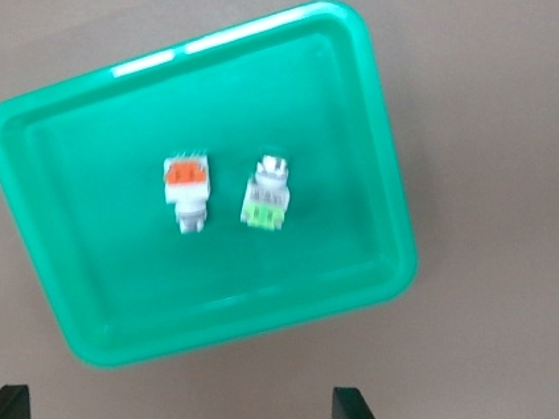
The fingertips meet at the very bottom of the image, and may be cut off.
Determine the vertical component, in the gripper camera image, of the green tray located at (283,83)'s offset from the gripper's pointing line. In centimeters, please. A rough figure will do.
up 14 cm

Find the distance between the green tray and the camera. In centimeters, please. A rough figure will do.
44 cm

So is the green tray left of the fingers, or right of them?
right

